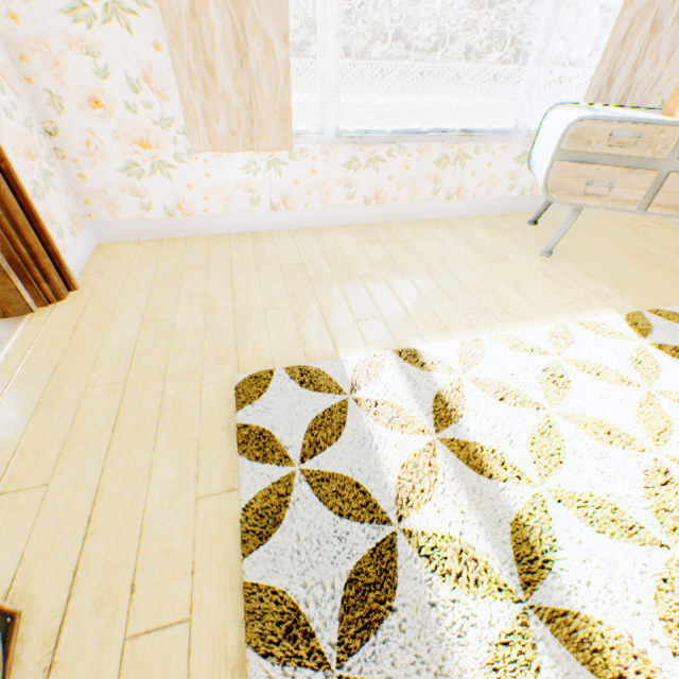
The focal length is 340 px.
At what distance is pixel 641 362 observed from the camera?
1.80 meters

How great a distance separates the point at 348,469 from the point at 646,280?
272 centimetres

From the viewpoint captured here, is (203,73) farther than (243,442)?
Yes

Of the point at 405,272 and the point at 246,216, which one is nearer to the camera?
the point at 405,272

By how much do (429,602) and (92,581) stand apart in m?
1.01

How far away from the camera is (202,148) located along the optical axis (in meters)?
2.35

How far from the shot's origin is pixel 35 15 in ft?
6.06

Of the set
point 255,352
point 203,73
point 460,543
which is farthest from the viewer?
point 203,73

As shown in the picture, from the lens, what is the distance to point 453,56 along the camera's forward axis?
176 ft

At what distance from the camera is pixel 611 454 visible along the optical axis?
1.38 metres

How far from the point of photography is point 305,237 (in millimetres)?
2865

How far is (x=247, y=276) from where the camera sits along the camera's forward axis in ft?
7.74

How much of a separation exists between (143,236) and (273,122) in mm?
1339

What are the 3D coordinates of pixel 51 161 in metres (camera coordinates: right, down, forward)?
(-1.85, -1.14, 2.18)

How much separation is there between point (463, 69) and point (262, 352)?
233 ft

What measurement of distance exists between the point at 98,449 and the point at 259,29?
2.43 meters

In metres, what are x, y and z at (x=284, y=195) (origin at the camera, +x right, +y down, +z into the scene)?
(-0.45, -1.18, 2.79)

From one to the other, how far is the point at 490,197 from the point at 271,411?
10.0 feet

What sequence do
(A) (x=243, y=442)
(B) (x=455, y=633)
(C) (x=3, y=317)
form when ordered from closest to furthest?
(B) (x=455, y=633), (A) (x=243, y=442), (C) (x=3, y=317)

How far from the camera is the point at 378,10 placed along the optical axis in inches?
2040

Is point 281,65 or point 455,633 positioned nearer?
point 455,633

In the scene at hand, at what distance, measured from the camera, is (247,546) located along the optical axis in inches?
42.6

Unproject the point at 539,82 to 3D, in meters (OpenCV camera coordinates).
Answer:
(1.64, -2.11, 2.79)
